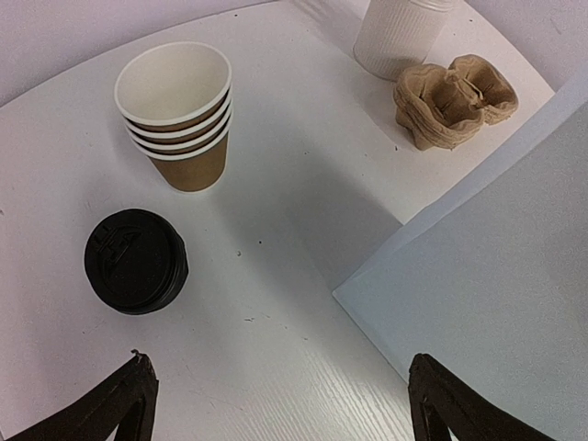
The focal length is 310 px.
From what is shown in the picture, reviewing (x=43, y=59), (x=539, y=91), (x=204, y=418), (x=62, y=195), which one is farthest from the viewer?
(x=539, y=91)

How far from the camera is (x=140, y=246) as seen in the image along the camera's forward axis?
237 mm

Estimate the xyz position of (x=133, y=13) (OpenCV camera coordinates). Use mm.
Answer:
(-228, -304, 365)

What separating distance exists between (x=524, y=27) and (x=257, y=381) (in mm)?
892

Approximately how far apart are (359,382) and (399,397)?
4.5 centimetres

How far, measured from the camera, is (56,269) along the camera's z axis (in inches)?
10.20

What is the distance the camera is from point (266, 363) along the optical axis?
0.832 ft

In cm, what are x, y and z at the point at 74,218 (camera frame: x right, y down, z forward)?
(-22.4, 0.4, 28.2)

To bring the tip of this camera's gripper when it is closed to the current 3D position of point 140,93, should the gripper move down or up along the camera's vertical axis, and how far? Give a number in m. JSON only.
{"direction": "up", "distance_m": 0.149}

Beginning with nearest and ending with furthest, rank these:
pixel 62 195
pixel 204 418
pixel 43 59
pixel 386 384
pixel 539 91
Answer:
1. pixel 204 418
2. pixel 386 384
3. pixel 62 195
4. pixel 43 59
5. pixel 539 91

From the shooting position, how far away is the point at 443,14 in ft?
0.960

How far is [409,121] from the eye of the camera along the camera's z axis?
32.9 cm

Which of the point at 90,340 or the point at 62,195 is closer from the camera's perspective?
the point at 90,340

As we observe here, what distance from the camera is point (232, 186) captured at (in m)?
0.313

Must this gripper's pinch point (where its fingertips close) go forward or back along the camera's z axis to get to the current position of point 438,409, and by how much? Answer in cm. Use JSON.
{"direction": "back", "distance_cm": 2.2}

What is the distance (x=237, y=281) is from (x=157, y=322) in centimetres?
8.4

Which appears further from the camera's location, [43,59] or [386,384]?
[43,59]

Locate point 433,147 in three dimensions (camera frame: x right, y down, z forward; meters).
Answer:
(0.191, -0.086, 0.365)

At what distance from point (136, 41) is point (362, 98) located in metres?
0.346

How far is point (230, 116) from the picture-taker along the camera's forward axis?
0.234 metres

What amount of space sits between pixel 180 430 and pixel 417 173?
370 mm

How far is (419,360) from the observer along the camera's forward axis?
0.287ft

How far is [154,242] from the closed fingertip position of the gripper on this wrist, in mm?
183

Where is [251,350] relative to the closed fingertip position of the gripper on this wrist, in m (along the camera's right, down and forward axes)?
(-0.029, 0.067, 0.163)

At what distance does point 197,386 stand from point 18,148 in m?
0.372

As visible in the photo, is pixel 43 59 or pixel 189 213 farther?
pixel 43 59

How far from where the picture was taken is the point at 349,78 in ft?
1.290
